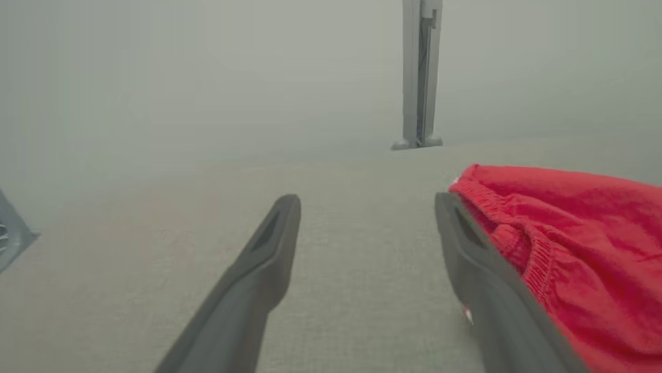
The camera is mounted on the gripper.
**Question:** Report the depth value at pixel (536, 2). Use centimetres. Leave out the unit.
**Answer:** 57.7

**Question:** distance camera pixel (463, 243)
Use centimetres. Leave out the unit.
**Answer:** 8.4

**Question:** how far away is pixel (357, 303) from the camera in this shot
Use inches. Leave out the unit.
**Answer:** 10.0

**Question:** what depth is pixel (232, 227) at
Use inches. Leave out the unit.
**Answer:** 13.9

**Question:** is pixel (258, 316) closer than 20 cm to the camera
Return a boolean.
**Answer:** True

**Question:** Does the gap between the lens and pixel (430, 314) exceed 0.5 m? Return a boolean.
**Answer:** False

